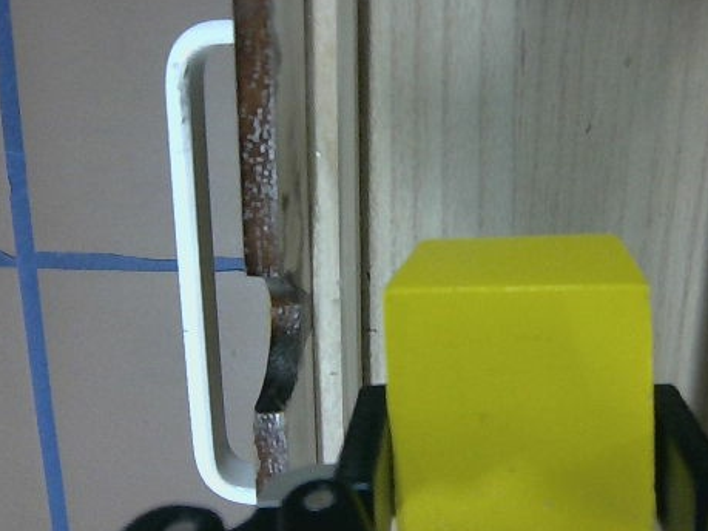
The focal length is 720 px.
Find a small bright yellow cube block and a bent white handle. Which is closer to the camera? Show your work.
Small bright yellow cube block: at (520, 337), depth: about 13.1 cm
Bent white handle: at (229, 476), depth: about 24.9 cm
Comparison: 13.1 < 24.9
Closer: small bright yellow cube block
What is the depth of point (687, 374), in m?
0.27
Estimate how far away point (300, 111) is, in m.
0.20
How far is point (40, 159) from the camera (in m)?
0.38
